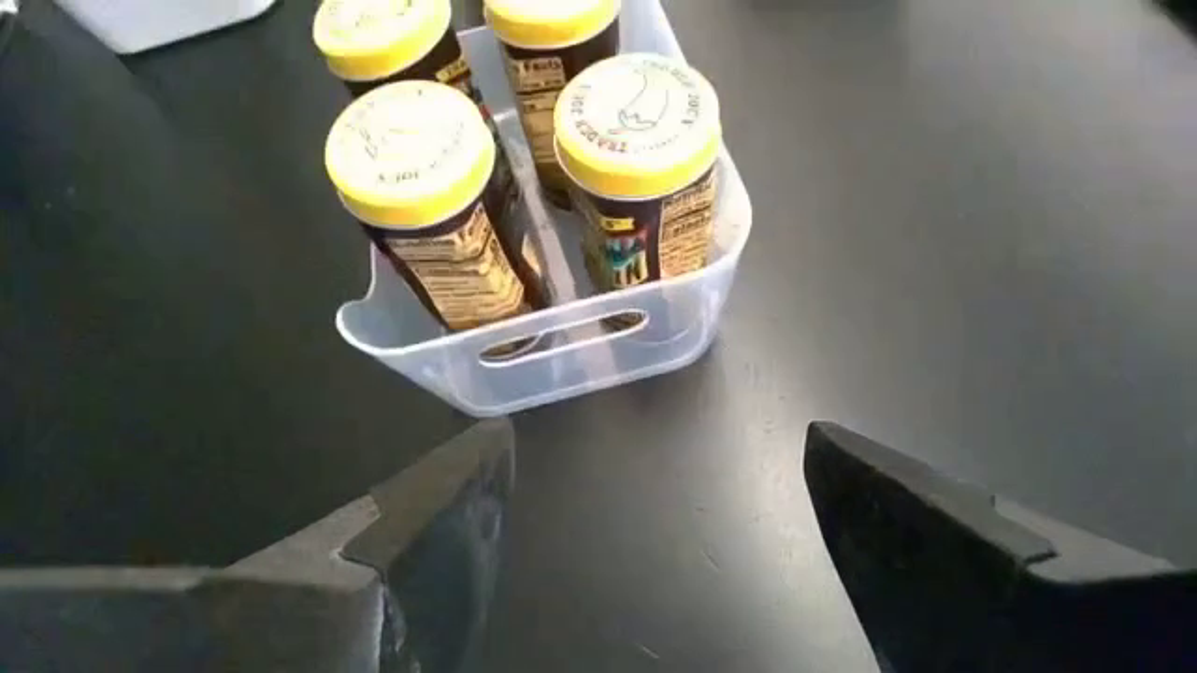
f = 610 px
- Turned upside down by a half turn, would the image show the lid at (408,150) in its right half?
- yes
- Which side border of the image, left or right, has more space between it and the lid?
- right
